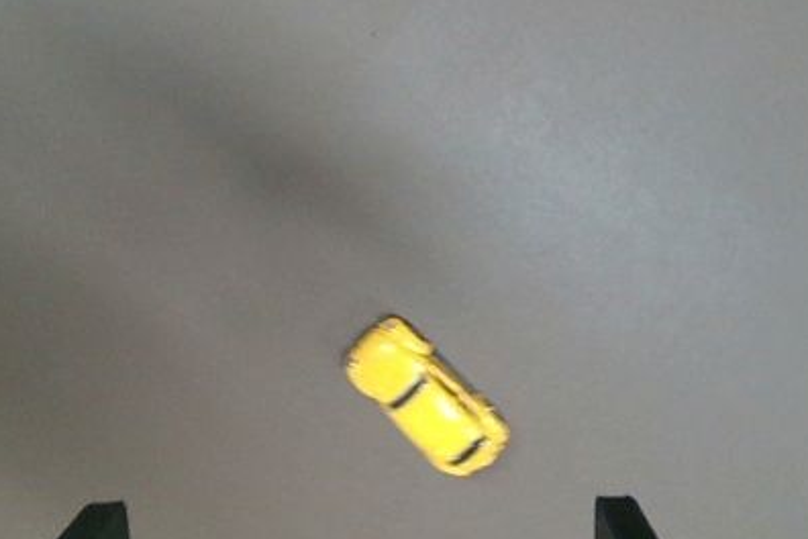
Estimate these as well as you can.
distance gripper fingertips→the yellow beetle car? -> Approximately 29.0 centimetres.
